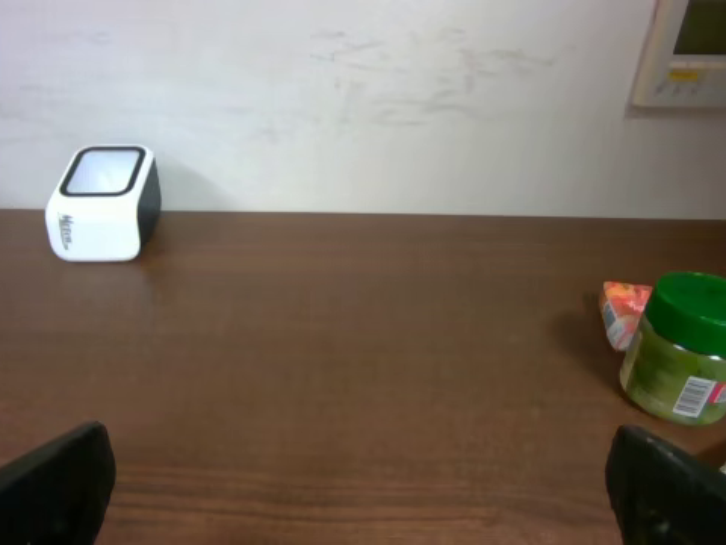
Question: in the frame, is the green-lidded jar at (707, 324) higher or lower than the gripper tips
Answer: Higher

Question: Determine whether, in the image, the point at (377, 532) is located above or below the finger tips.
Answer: Below

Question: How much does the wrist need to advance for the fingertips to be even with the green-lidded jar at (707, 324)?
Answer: About 17.6 cm

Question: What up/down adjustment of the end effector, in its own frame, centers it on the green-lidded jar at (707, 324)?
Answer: 7.5 cm down

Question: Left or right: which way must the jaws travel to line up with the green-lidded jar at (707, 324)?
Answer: Right

